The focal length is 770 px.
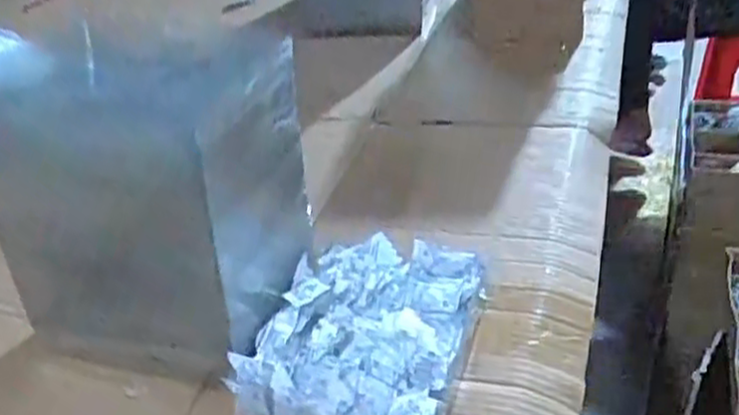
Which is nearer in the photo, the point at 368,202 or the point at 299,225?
the point at 299,225

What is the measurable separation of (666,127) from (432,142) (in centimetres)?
134.2

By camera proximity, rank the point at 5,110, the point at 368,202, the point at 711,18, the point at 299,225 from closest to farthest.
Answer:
the point at 5,110 < the point at 299,225 < the point at 368,202 < the point at 711,18

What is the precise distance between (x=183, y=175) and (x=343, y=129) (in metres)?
0.52

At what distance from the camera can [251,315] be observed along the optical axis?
65.1 centimetres

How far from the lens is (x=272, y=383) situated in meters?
0.58

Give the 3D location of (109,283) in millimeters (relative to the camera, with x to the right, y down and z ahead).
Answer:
(-215, 63, 627)

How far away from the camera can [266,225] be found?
2.196 ft

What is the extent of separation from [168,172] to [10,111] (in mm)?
135

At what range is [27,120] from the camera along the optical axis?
0.56m

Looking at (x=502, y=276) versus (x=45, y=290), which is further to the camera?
(x=502, y=276)

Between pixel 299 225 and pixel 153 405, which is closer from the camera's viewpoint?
pixel 153 405

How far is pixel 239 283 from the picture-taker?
64.6 cm

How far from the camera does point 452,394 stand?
0.59 metres

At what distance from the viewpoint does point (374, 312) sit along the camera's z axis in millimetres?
653

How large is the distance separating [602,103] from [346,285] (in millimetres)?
491

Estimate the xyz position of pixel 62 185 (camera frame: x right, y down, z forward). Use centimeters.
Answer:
(-23.8, -1.7, 58.6)

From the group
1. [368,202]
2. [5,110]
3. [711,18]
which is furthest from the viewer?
[711,18]

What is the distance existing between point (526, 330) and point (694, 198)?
41.3cm

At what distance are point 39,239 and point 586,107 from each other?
2.145 feet

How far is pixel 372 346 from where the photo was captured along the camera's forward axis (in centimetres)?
60.4

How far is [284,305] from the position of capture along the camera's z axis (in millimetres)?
651

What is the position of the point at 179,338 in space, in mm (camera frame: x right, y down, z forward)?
(-158, 110, 637)
